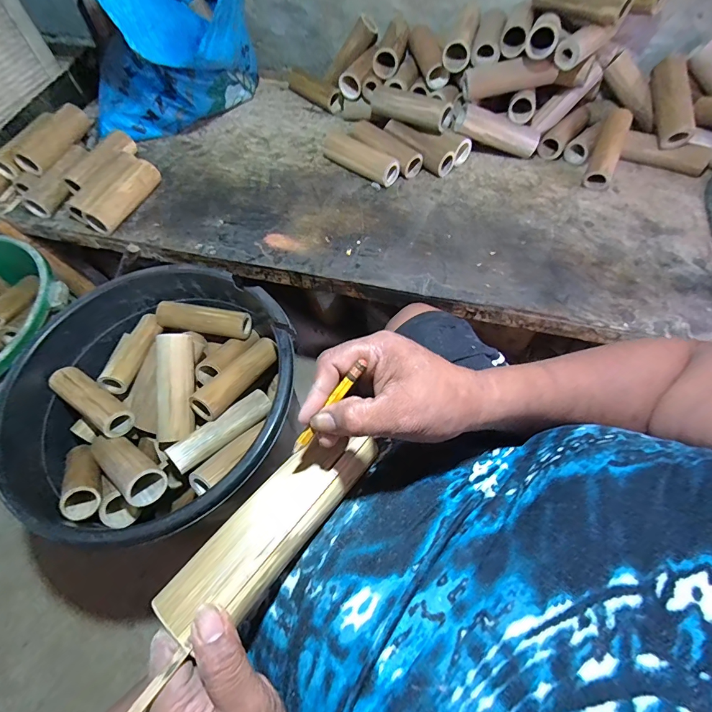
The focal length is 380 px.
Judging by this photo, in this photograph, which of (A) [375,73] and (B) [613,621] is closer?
(B) [613,621]

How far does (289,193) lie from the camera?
2.747 feet

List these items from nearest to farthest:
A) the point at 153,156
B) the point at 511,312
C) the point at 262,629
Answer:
the point at 262,629 < the point at 511,312 < the point at 153,156

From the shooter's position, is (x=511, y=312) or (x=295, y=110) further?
(x=295, y=110)

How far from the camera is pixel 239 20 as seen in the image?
813 mm

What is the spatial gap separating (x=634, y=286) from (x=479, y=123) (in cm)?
45.4

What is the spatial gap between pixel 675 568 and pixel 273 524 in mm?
223

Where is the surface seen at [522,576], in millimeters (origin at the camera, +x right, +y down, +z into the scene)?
(93, 123, 214)

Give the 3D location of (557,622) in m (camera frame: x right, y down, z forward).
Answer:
(0.099, 0.130, 0.187)

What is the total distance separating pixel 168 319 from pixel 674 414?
788mm

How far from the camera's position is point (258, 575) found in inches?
9.86

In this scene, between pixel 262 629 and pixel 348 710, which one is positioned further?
pixel 262 629

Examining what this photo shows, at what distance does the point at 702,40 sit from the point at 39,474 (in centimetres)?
151.9

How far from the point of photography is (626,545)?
0.194m

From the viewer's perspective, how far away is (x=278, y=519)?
0.266 metres

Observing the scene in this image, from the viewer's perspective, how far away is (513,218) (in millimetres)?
776

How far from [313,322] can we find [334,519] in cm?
99.6

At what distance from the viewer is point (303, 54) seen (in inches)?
40.31

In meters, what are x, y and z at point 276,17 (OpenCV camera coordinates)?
(-0.203, -0.860, 0.971)

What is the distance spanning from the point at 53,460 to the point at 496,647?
2.480 feet

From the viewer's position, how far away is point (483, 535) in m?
0.251

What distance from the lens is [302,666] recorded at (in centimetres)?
24.8

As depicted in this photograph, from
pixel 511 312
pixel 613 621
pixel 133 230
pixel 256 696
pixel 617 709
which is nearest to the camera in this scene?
pixel 617 709
